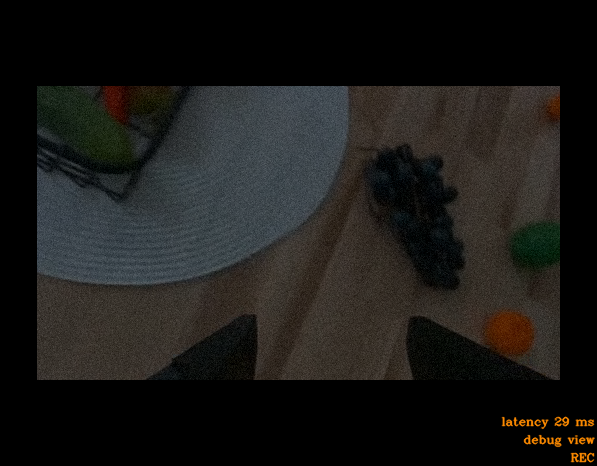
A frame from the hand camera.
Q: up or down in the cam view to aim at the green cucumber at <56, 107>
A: up
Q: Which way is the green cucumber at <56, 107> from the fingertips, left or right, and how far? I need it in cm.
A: 18.3 left
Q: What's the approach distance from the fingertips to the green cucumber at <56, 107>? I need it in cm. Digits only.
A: 18.6
